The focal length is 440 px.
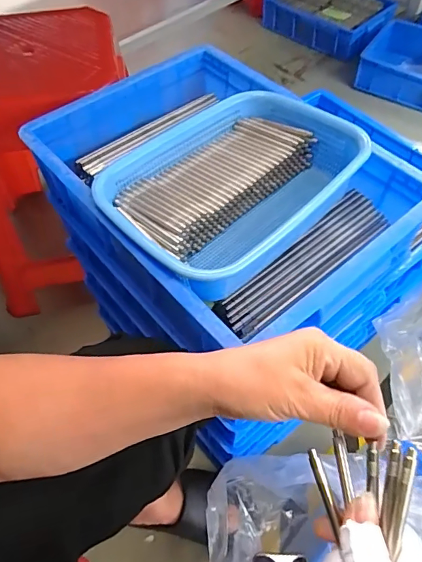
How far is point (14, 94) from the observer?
637 mm

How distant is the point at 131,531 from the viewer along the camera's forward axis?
73.1 cm

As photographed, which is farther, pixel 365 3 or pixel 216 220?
pixel 365 3

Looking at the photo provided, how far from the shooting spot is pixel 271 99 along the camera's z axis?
56.5 cm

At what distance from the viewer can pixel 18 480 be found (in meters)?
0.35

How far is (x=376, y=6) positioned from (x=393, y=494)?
73.93 inches

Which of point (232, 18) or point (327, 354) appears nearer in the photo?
point (327, 354)

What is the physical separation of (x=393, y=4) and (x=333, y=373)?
1.78m

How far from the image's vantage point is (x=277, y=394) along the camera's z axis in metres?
0.28

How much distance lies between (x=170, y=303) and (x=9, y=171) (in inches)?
27.45

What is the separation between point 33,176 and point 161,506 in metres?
0.85

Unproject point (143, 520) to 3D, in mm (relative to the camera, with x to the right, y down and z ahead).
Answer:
(-101, 361, 665)

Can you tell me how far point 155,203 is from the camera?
0.49m

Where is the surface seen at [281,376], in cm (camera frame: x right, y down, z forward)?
(4.5, 6.1, 28.4)

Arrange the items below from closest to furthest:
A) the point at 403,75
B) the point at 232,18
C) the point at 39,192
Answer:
the point at 39,192
the point at 403,75
the point at 232,18

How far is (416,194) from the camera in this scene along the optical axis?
494 mm

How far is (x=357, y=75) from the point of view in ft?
4.64

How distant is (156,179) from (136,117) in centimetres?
16.4

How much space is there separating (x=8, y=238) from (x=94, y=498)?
639mm

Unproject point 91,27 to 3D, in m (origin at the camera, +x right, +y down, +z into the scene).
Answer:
(-0.201, -0.426, 0.743)

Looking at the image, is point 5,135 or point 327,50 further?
point 327,50

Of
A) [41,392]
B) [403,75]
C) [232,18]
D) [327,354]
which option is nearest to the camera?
[327,354]

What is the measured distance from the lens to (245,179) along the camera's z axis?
1.717 ft
